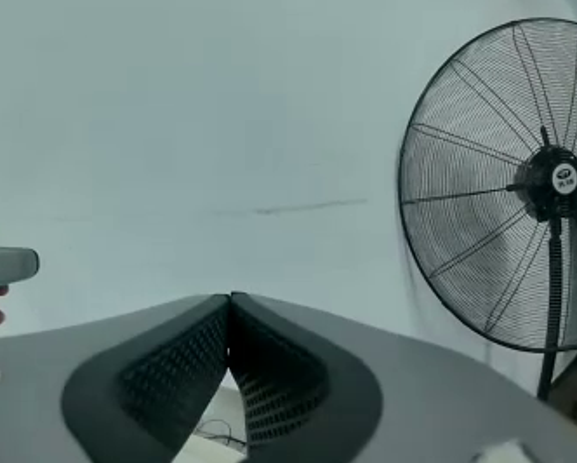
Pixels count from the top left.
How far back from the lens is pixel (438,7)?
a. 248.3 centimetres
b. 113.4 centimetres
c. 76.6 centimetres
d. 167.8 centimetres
c

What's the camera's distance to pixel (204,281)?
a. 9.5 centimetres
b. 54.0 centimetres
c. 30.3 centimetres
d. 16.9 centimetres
b

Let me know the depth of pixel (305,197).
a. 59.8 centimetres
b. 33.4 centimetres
a

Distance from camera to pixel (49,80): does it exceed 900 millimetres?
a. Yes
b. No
b

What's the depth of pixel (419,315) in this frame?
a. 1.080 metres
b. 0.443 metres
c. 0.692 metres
c

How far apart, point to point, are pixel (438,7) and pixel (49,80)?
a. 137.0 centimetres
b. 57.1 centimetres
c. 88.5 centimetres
a

